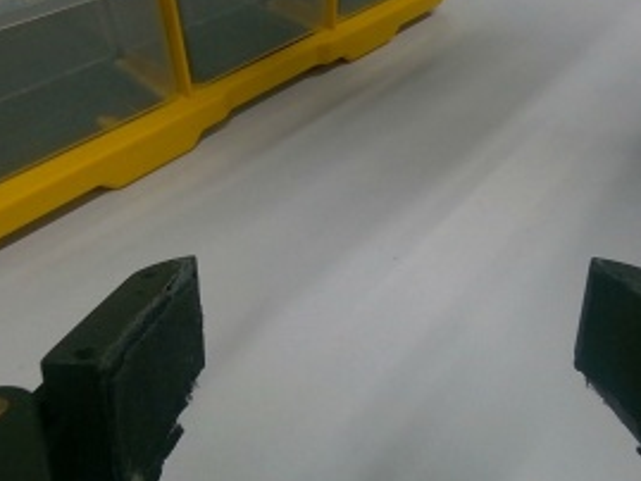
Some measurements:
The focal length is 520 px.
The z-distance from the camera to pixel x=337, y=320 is 221 millimetres.
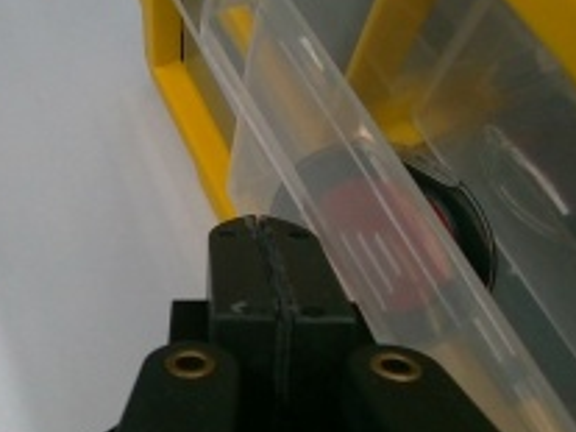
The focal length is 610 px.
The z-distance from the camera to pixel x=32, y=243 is 283 millimetres.
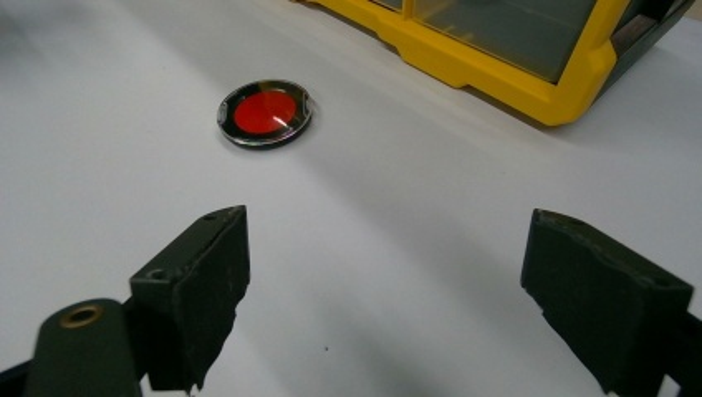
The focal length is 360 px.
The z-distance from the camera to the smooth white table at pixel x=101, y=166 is 225 millimetres.
